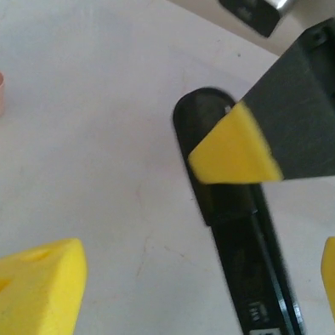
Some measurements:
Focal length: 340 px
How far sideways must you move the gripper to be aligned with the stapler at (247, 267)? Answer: 2.1cm to the right
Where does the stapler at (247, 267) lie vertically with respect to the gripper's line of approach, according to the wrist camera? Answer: 5.2cm down
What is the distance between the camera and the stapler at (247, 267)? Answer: 15.4cm
